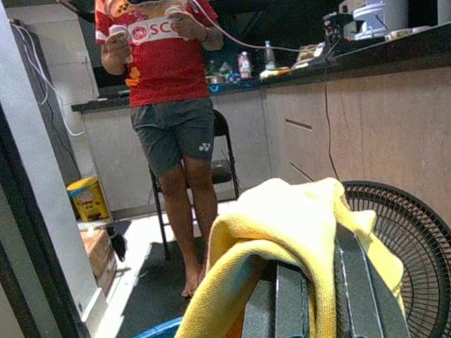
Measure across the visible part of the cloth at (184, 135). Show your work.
True size ≈ 29.1 cm
Edge pixels: (141, 142), (213, 131)
Size in pixels = √((213 − 141)² + (142 − 131)²) = 73 px
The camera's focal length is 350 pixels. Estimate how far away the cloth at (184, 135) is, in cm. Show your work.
Distance from the camera = focal length × true size / size in pixels = 350 × 29.1 / 73 = 139.5 cm
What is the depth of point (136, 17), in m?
1.308
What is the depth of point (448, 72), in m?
0.610
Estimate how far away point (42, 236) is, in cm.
101.3
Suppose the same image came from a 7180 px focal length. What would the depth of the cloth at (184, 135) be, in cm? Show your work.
Distance from the camera = focal length × true size / size in pixels = 7180 × 29.1 / 73 = 2862.2 cm
